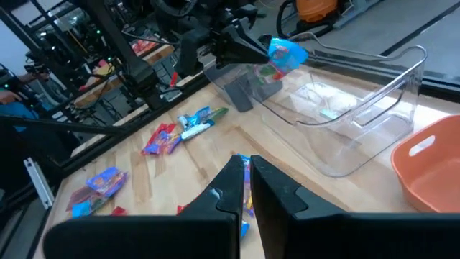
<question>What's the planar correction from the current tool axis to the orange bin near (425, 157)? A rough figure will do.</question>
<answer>right 201mm, then down 62mm</answer>
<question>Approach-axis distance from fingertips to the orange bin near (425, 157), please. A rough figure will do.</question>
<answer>127mm</answer>
